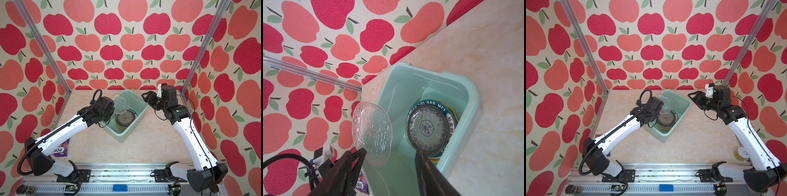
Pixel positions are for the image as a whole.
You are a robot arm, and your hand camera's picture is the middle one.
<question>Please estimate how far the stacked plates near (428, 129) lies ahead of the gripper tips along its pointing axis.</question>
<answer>229 mm ahead.</answer>
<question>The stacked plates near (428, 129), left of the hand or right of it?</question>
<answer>The answer is right.</answer>
